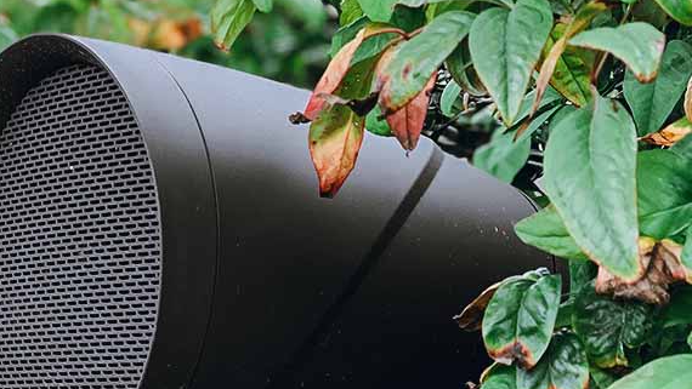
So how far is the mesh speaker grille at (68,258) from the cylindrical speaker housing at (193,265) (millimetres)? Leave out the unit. 70
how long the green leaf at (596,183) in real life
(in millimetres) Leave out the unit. 52
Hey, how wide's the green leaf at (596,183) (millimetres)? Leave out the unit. 29
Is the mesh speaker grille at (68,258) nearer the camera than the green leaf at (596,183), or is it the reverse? green leaf
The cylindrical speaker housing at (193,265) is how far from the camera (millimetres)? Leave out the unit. 818
